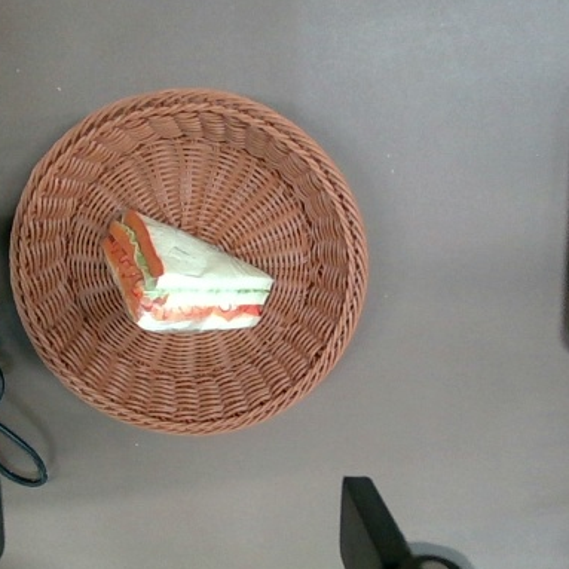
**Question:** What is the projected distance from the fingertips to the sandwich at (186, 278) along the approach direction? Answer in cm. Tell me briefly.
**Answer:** Close to 25.3 centimetres.

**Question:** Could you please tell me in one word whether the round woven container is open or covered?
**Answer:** Open

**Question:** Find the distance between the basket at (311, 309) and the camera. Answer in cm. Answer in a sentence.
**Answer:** The camera is 52.0 centimetres from the basket at (311, 309).

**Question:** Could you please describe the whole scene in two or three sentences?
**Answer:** Seen from above, a round reddish-brown wicker basket sits on a smooth grey surface with a wedge-shaped sandwich inside it. A dark looped cable is visible at the left edge, and a black object, possibly part of the gripper, reaches in from the bottom. The right side of the surface is mostly empty.

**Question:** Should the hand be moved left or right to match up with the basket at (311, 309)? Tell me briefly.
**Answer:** Right, I think.

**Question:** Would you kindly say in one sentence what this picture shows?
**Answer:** A wedge-shaped sandwich lies in a round, brown woven basket on a plain grey surface.

